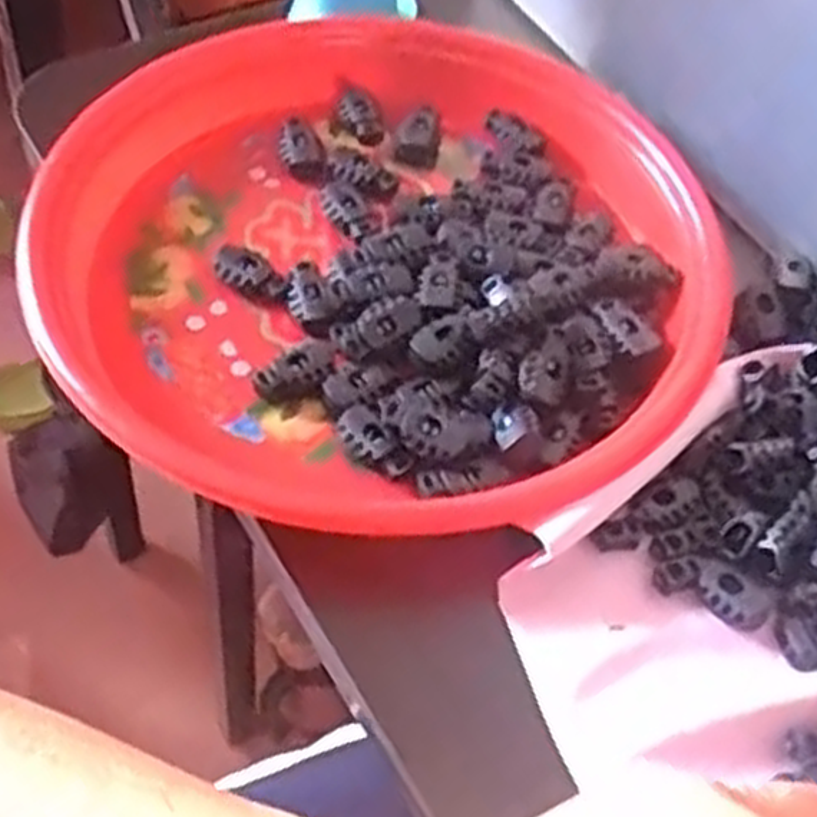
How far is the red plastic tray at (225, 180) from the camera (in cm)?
40.4
